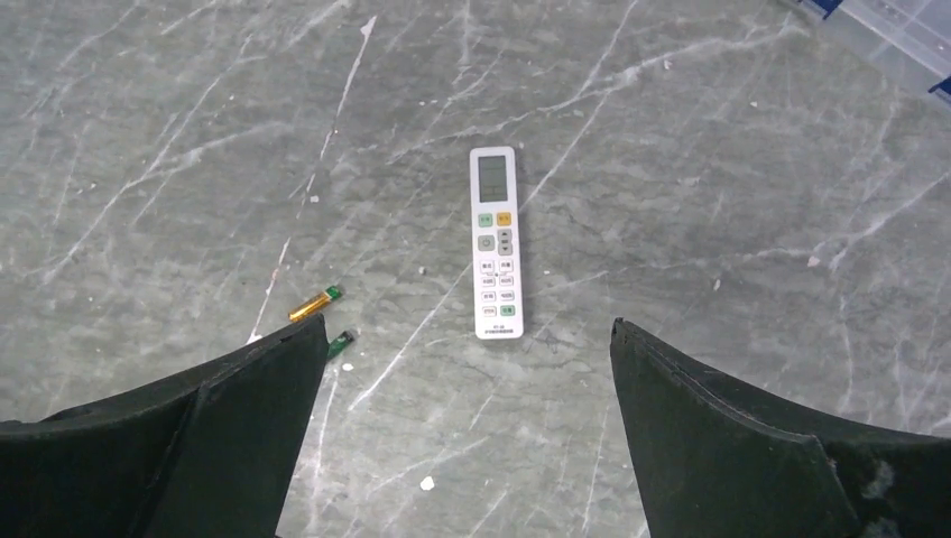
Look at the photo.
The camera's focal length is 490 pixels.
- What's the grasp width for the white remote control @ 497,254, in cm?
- 3.5 cm
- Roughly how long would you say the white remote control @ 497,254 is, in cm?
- 15.0 cm
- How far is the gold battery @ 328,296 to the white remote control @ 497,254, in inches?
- 5.4 in
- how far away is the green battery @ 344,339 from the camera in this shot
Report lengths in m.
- 0.378 m
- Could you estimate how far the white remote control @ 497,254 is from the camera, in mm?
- 366 mm
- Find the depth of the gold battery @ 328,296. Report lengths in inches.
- 15.0 in
